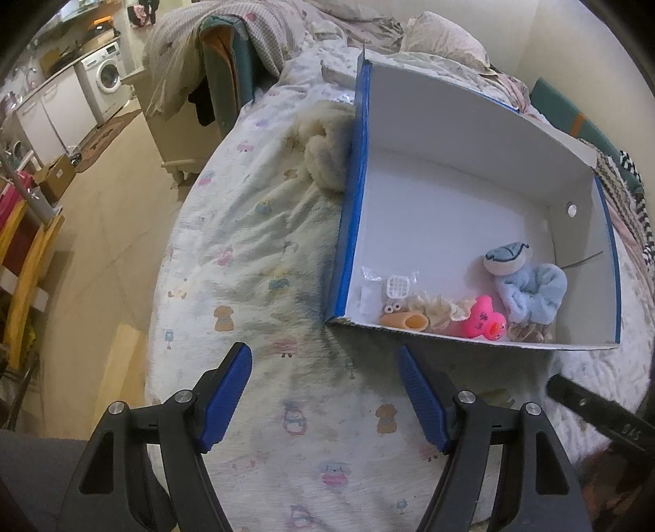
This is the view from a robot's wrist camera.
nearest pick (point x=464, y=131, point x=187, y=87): point x=464, y=131
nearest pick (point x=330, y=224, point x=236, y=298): point x=236, y=298
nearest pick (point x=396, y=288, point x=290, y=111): point x=396, y=288
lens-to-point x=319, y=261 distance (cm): 25.0
